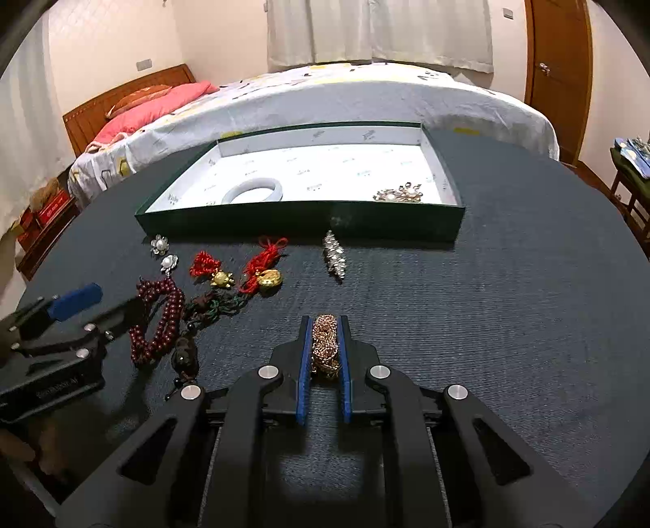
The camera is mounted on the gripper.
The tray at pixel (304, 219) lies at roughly 19 centimetres from the camera.
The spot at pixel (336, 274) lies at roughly 17 centimetres from the camera.
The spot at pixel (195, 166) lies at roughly 32 centimetres from the camera.
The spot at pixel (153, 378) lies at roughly 13 centimetres from the camera.
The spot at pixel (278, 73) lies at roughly 139 centimetres from the camera.
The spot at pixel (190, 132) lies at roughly 59 centimetres from the camera.
